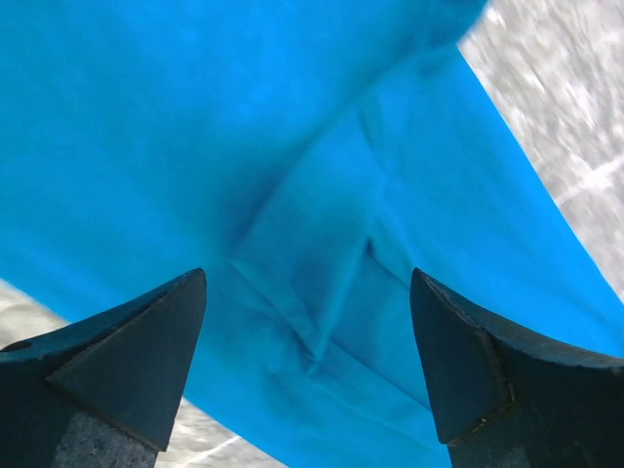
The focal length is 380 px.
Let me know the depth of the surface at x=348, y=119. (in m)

0.174 meters.

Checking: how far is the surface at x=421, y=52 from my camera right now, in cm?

17.7 centimeters.

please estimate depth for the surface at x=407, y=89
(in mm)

180 millimeters.

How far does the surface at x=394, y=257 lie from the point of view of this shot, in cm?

20.7 centimeters.

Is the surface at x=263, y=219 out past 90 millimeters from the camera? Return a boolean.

True

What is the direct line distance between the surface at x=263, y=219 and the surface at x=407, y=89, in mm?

91 millimeters.

